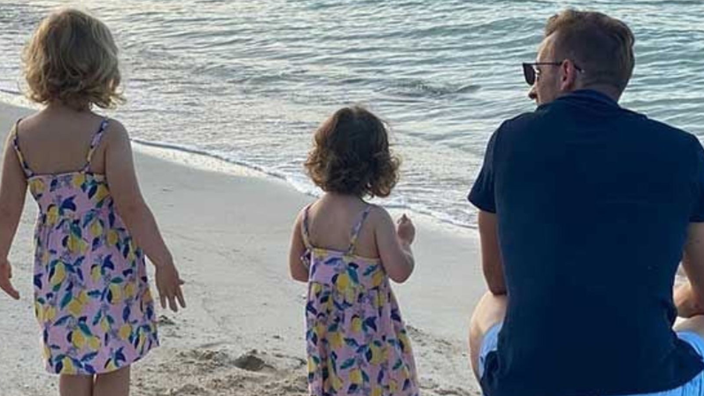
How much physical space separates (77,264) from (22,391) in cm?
91

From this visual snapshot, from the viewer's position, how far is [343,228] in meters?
3.63

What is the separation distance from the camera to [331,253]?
3648mm

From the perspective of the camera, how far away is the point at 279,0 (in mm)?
18669

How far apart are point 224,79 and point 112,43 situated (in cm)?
875

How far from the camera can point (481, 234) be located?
3.20 meters

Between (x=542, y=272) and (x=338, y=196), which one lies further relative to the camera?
(x=338, y=196)

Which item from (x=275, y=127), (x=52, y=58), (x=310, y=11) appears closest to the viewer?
(x=52, y=58)

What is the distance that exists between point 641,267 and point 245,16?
14545 mm

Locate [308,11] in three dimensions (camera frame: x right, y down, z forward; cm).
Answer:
(-57, -244, 1734)

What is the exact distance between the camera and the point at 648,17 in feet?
51.6

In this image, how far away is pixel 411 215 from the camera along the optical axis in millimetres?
7109

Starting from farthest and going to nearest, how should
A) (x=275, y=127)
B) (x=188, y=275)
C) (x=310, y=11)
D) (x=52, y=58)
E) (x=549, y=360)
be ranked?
1. (x=310, y=11)
2. (x=275, y=127)
3. (x=188, y=275)
4. (x=52, y=58)
5. (x=549, y=360)

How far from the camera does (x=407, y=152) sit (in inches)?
348

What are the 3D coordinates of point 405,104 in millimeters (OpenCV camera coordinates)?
(444, -780, 11055)

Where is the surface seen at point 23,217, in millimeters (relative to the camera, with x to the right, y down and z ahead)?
(-1608, 96, 6516)

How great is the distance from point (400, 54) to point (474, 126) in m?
4.13

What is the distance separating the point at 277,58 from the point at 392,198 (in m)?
6.21

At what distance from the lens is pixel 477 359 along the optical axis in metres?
3.19

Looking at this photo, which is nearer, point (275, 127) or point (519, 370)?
point (519, 370)

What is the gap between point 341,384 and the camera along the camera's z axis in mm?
3688

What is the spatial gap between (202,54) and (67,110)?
34.5ft
